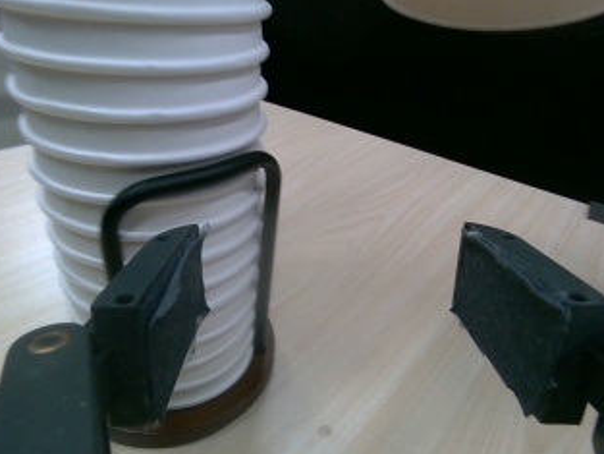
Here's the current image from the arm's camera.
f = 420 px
Prompt: From where this photo was taken, how far away is the point at (425,308), in centimeters?
Response: roughly 28.1 cm

Prompt: What's the distance to the point at (101,72) from the camera position, in centimeters?
Response: roughly 11.1 cm

Prompt: What's the camera depth reading for the point at (24,354), in centimeters?
Response: roughly 6.2 cm

Prompt: Now find how far the point at (8,420) is from the point at (219,167). I need it in centimeters.
Response: roughly 9.5 cm

Prompt: What's the depth of the point at (332,271) in this frame, in centimeters?
Response: roughly 30.6 cm

